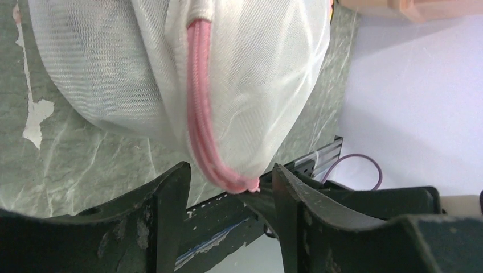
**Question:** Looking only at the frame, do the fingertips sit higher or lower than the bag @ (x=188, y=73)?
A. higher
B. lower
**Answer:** B

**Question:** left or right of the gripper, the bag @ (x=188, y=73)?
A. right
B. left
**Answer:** B

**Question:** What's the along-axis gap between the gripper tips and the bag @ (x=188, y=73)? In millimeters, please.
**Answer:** 7mm

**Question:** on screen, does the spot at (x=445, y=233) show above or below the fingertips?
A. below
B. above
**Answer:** A

